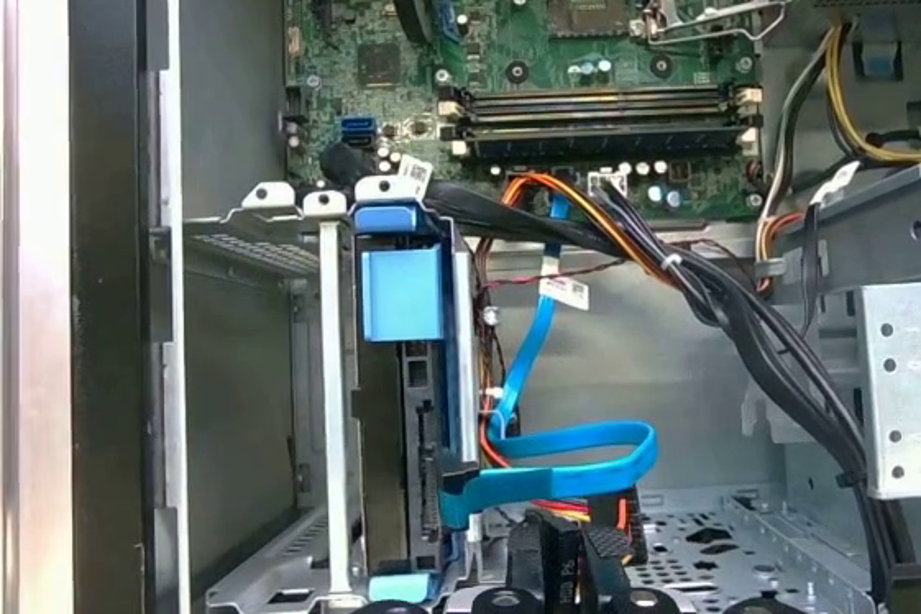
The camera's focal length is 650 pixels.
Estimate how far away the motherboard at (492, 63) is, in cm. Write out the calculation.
True size: about 24.4 cm
Edge pixels: (288, 63), (756, 63)
Size in the image = 756 - 288 = 468 px
Depth = focal length * true size / size in the image = 650 * 24.4 / 468 = 33.9 cm
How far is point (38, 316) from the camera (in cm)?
34.8
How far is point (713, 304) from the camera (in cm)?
26.9
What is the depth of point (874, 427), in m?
0.18
